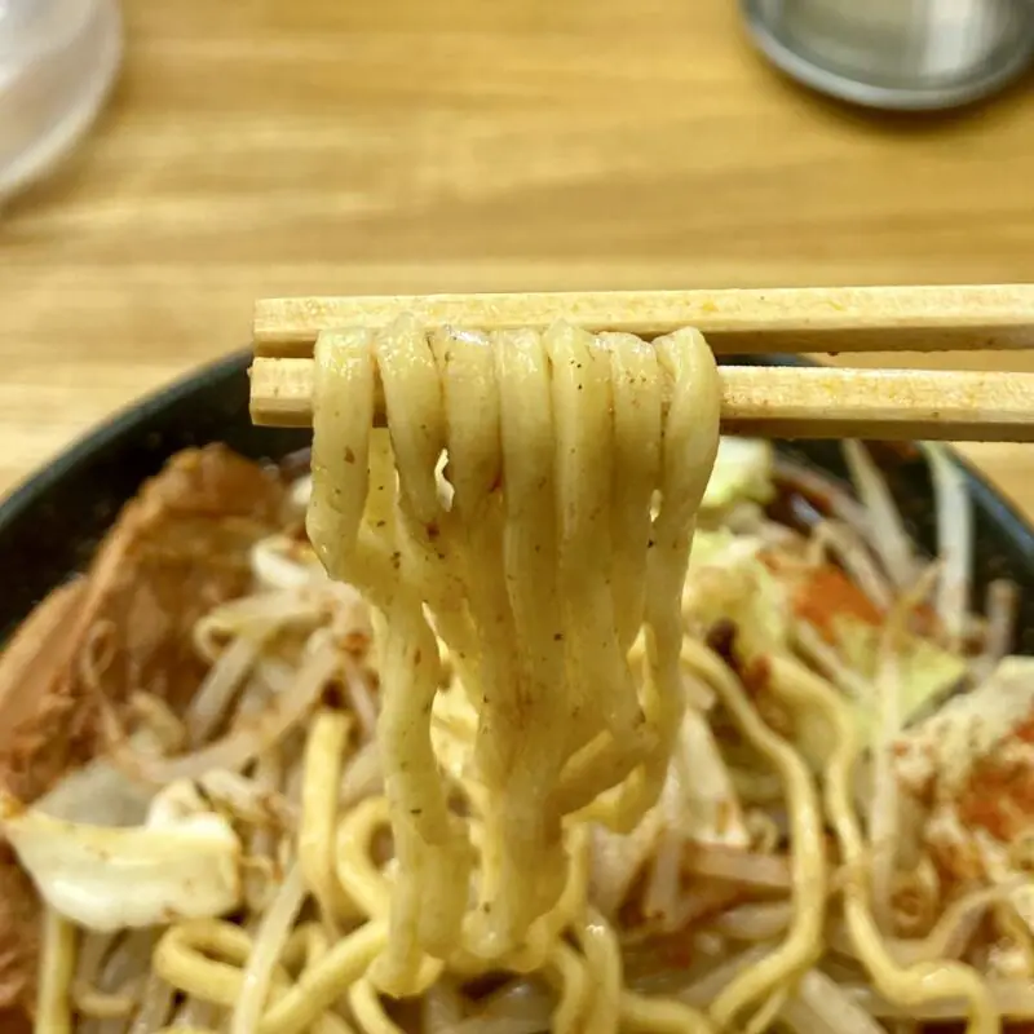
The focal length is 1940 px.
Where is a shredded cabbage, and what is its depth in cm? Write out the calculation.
Location: (739, 473)
Edges: (710, 509), (765, 442)
Apparent span = sqrt((765 - 710)**2 + (509 - 442)**2) = 87 px
Actual span ~ 1.4 cm
Distance from the camera = focal length * actual span / apparent span = 1940 * 1.4 / 87 = 31.2 cm
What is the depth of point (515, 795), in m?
0.23
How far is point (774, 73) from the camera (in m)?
0.41
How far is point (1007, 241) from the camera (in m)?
0.37
